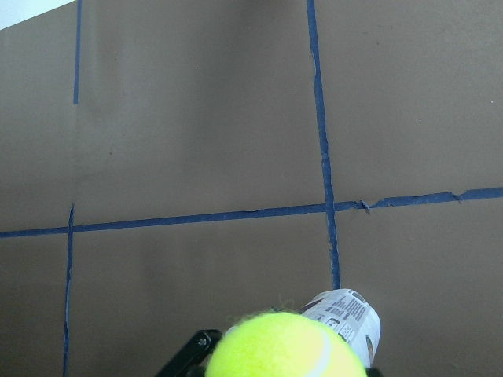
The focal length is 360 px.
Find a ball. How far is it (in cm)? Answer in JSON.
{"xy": [273, 345], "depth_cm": 14.7}
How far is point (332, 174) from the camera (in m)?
0.423
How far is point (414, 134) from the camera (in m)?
0.396
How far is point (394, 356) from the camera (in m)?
0.371
